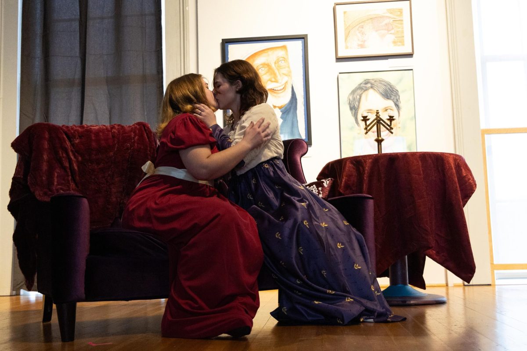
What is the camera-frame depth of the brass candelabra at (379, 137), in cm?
327.9
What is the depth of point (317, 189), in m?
2.498
